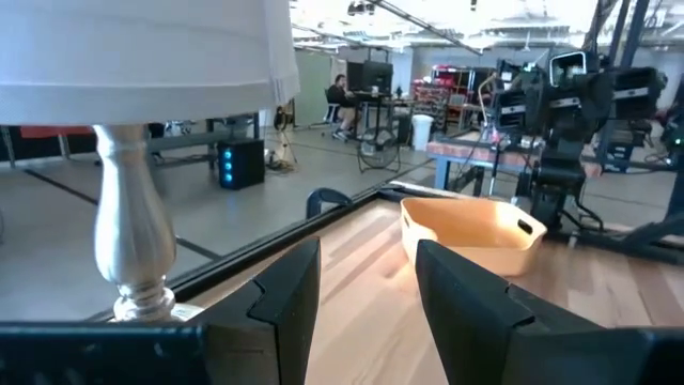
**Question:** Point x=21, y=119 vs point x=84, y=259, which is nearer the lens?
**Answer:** point x=21, y=119

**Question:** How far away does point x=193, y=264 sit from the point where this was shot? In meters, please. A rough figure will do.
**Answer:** 2.1 m

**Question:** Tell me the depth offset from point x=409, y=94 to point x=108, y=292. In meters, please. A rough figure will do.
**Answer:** -3.2 m

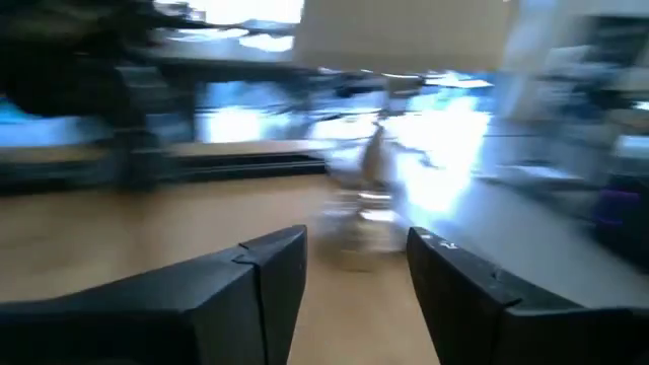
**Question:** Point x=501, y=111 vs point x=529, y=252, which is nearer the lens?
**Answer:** point x=529, y=252

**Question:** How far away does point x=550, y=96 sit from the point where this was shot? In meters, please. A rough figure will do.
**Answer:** 3.4 m

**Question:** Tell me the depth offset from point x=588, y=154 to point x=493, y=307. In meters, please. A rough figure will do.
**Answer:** -2.8 m

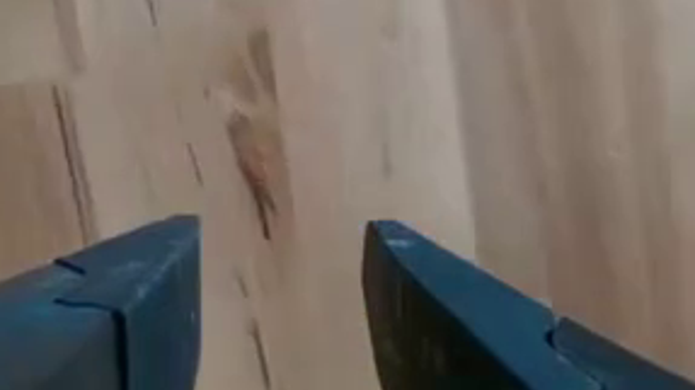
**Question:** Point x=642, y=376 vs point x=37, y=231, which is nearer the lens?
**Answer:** point x=642, y=376

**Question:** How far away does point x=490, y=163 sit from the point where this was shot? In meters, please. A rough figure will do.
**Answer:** 0.2 m

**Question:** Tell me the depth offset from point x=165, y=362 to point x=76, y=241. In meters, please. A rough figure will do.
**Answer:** 0.1 m

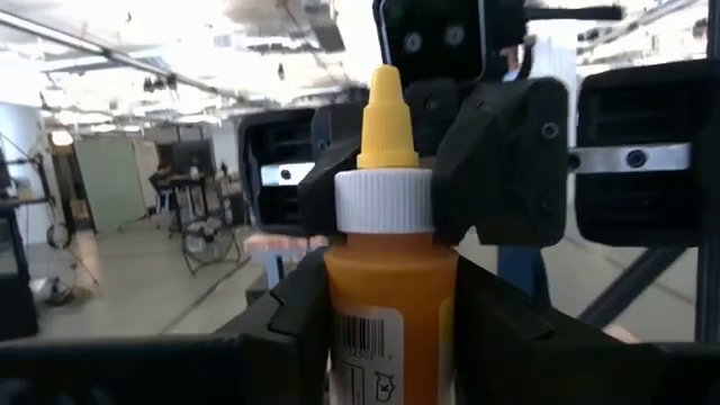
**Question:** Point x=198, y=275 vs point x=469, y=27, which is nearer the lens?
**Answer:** point x=469, y=27

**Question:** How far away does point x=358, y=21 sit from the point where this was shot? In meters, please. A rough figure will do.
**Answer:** 4.0 m

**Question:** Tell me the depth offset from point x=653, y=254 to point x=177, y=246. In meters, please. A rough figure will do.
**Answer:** 4.5 m

